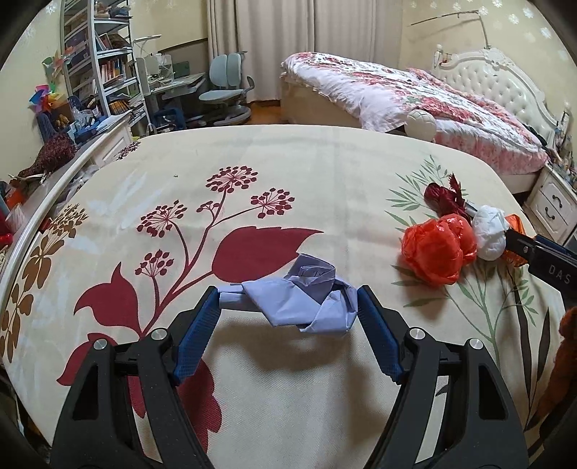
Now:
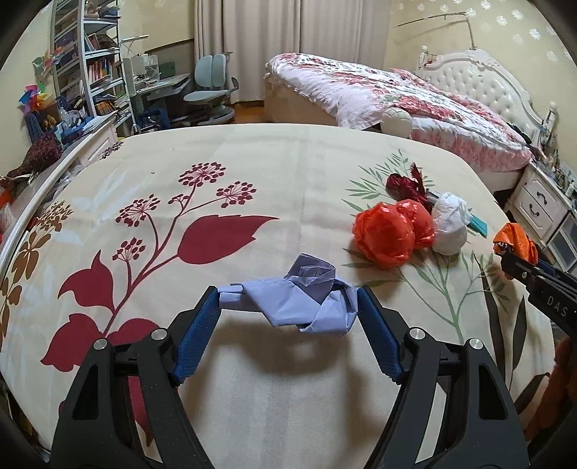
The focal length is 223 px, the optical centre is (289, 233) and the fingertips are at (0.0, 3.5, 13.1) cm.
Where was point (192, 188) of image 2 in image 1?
[222, 194]
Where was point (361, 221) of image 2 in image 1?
[413, 238]
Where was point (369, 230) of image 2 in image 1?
[422, 249]
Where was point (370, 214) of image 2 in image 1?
[422, 231]
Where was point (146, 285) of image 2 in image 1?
[178, 305]
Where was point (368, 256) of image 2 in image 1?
[418, 274]
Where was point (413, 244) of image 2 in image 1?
[461, 261]
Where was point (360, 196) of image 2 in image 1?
[401, 207]
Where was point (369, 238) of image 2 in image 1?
[421, 256]
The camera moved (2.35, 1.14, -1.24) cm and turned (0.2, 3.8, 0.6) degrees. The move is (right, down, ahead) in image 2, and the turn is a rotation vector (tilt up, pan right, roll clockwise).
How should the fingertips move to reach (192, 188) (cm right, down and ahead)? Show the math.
In image 1: (222, 194)
Lens distortion: too large to triangulate
Estimated depth: about 22.2 cm
Right of the camera: about -10.5 cm
Down from the camera: about -4.9 cm
From the fingertips = (right, down, depth) - fingertips = (-10.5, -4.9, 22.2) - (0.0, 3.5, 13.1) = (-10.5, -8.4, 9.1) cm
Is that point where the fingertips would close? no
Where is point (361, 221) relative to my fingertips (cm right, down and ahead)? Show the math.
In image 1: (413, 238)
Lens distortion: too large to triangulate
Estimated depth: about 15.5 cm
Right of the camera: about 5.2 cm
Down from the camera: about -0.8 cm
From the fingertips = (right, down, depth) - fingertips = (5.2, -0.8, 15.5) - (0.0, 3.5, 13.1) = (5.2, -4.3, 2.4) cm
Is that point where the fingertips would close? no
